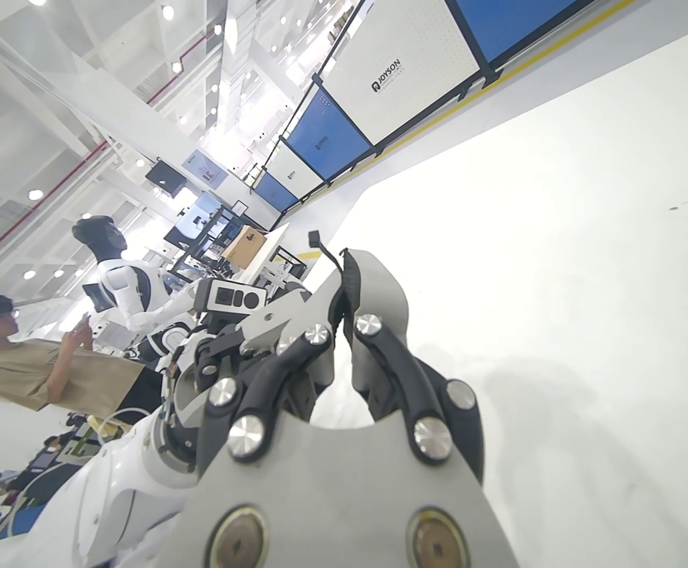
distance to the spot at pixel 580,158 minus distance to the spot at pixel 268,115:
-4.385 m.
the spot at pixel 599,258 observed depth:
0.183 m.
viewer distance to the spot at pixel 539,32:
1.462 m.
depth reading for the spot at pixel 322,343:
0.082 m.
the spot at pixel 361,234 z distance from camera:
0.515 m.
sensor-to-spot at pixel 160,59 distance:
3.399 m.
